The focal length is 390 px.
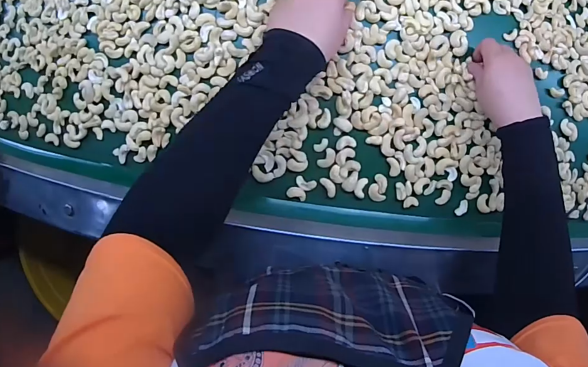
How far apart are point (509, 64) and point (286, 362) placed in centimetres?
35.3

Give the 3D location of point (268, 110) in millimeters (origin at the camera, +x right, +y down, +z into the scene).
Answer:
(-23, -66, 348)

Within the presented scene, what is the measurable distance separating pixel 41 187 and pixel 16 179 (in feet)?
0.160

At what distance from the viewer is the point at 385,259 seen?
1.410ft

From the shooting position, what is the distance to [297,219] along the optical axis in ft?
1.451

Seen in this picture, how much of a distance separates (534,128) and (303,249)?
0.940ft

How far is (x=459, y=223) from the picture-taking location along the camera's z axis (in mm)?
443

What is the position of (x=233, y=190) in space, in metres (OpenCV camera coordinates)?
(-0.056, 0.007, 0.357)

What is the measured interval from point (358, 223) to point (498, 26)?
0.303 m

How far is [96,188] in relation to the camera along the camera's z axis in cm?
43.8

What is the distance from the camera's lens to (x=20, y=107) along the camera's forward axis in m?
0.441

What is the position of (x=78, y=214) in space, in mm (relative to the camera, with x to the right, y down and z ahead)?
(-270, 50, 434)

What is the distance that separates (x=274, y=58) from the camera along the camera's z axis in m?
0.335

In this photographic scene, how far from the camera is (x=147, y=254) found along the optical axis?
0.898ft

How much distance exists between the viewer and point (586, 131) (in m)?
0.434

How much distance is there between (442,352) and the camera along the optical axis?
0.224 m
